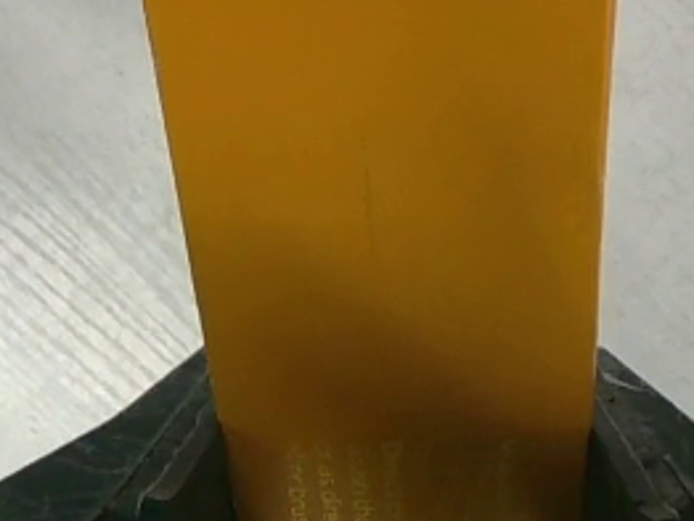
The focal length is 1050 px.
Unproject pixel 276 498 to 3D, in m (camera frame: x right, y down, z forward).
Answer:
(-0.007, 0.026, 0.116)

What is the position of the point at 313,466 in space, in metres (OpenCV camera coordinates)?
(-0.003, 0.022, 0.113)

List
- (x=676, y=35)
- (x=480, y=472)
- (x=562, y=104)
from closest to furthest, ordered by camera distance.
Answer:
(x=562, y=104) → (x=480, y=472) → (x=676, y=35)

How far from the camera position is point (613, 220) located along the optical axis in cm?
29.8

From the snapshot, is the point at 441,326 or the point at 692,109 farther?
the point at 692,109

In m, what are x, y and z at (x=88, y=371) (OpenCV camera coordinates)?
(-0.073, 0.032, 0.304)

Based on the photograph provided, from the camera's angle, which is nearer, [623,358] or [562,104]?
[562,104]

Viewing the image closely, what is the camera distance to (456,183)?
94 mm

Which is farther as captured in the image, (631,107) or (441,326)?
(631,107)

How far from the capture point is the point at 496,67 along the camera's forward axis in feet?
0.288

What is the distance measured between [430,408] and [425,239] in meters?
0.020

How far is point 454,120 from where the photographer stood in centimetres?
9.1

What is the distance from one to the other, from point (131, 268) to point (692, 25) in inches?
6.96

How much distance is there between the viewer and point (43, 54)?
30.1 centimetres

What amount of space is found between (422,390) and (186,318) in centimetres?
20.4

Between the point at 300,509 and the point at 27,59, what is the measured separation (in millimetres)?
221

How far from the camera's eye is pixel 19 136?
0.302 meters

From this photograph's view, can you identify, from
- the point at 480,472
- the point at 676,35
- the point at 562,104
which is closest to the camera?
the point at 562,104

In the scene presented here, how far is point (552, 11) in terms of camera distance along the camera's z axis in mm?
85

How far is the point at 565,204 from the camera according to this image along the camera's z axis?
9.4cm

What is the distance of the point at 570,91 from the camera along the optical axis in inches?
3.48

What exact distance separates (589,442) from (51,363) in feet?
0.735
